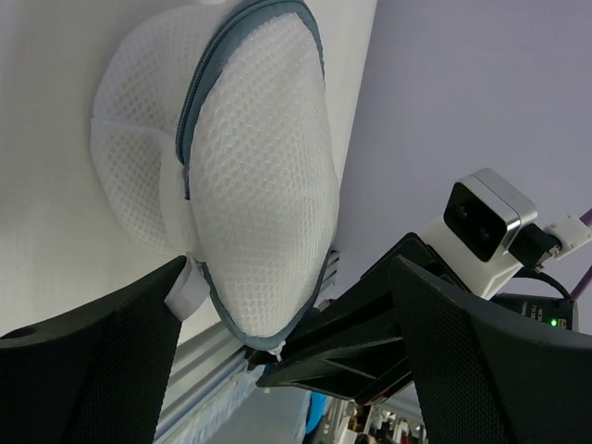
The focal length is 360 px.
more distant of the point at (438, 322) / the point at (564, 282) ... point at (564, 282)
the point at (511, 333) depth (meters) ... 0.073
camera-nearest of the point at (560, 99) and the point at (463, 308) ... point at (463, 308)
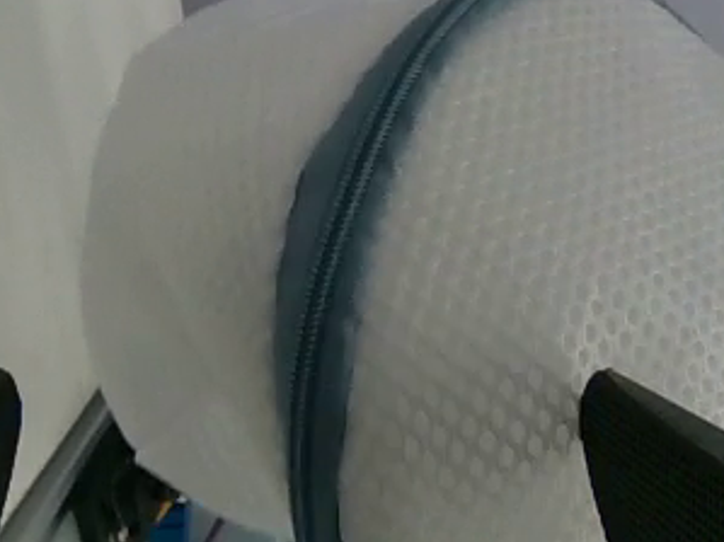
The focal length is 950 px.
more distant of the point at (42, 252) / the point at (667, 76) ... point at (42, 252)
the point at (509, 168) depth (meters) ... 0.156
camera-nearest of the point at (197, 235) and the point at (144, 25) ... point at (197, 235)
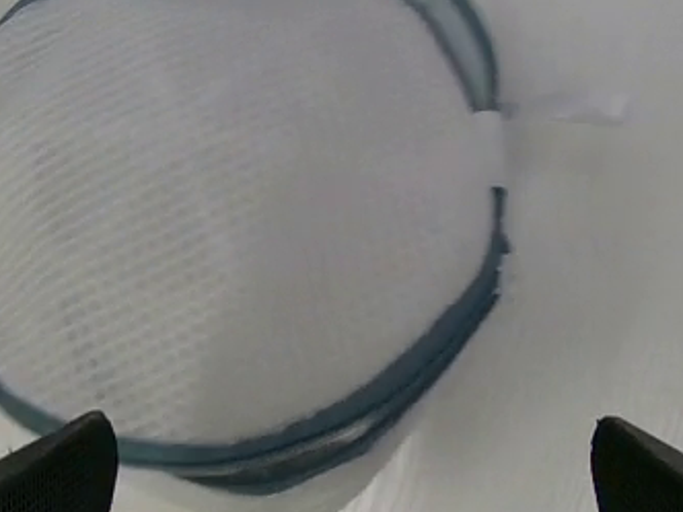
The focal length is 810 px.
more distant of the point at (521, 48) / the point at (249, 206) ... point at (521, 48)
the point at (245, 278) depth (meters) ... 0.201
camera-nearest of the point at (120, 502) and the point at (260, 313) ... point at (260, 313)
